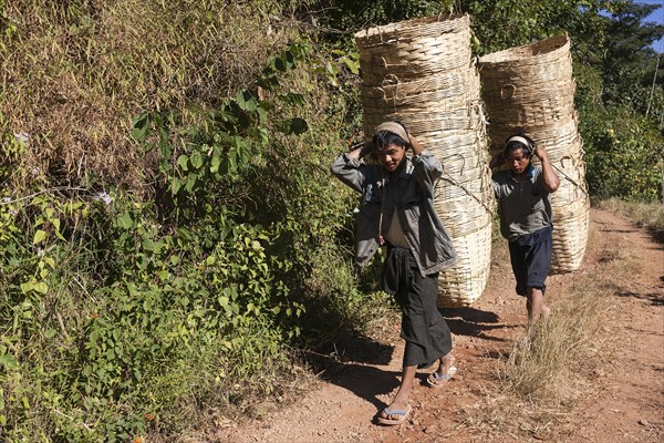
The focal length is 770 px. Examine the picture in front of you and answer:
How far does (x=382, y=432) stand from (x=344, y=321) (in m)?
1.16

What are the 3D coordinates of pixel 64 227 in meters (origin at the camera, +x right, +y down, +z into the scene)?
(-1.40, 0.03, 4.04)

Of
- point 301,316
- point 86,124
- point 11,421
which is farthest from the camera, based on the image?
point 301,316

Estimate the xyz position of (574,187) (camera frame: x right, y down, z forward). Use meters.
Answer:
(1.86, -0.26, 5.89)

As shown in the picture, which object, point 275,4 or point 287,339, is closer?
point 287,339

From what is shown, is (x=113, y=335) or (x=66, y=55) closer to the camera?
(x=113, y=335)

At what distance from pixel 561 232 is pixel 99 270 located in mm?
3505

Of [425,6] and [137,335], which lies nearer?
[137,335]

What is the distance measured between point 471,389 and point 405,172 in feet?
4.51

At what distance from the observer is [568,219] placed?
5918 millimetres

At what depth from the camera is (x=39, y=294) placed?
3.62 meters

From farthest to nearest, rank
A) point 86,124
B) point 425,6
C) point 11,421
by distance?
point 425,6
point 86,124
point 11,421

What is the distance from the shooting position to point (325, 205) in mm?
5184

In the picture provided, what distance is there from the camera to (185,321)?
3.99 metres

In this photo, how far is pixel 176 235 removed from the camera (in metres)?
4.29

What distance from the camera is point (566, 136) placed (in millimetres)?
5754

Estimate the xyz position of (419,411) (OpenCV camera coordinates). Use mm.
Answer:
(496, 1069, 4336)

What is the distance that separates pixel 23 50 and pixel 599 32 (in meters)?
10.3

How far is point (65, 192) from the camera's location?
13.8 feet

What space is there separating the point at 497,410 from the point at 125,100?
2.72 metres

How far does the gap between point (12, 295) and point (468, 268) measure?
104 inches

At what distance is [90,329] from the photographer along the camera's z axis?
11.8ft

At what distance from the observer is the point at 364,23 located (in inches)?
312
